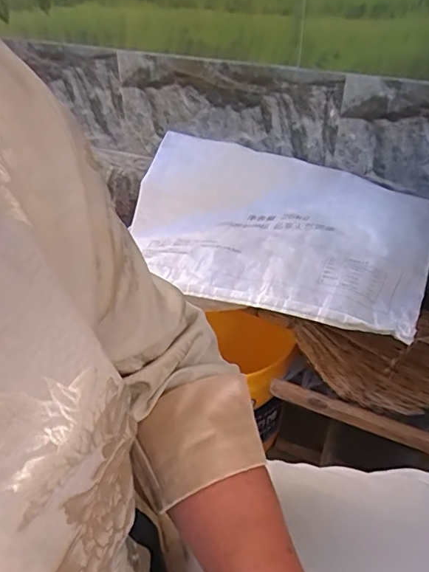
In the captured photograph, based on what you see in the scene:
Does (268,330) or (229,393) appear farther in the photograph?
(268,330)

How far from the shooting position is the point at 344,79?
2.398 ft

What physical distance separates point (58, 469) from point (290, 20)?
2.418 ft

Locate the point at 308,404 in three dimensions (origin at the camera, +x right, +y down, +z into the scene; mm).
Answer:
(121, 152, 635)

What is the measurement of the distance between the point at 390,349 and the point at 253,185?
0.346 metres

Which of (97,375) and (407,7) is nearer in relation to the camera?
(97,375)

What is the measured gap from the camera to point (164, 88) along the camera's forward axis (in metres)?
0.861

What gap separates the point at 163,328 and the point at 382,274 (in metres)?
0.422

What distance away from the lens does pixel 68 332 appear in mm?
172

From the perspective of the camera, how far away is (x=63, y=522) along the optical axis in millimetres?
163

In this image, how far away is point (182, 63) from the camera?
0.821 metres

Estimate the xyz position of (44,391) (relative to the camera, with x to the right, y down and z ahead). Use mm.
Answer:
(-58, 36, 165)

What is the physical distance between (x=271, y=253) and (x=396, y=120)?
0.916 feet

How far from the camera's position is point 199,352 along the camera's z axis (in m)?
0.330

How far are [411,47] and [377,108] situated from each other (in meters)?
0.103

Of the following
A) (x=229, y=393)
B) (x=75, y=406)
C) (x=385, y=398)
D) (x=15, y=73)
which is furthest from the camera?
(x=385, y=398)

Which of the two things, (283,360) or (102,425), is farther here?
(283,360)

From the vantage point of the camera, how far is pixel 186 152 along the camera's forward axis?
86.7 centimetres

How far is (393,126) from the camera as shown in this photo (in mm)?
735

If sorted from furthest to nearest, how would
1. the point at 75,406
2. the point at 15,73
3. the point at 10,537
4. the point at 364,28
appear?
the point at 364,28 → the point at 15,73 → the point at 75,406 → the point at 10,537

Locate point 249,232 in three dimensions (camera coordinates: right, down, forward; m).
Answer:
(0.054, -0.084, 0.765)

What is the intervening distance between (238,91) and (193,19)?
134 mm

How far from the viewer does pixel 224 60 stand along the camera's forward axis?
0.793m
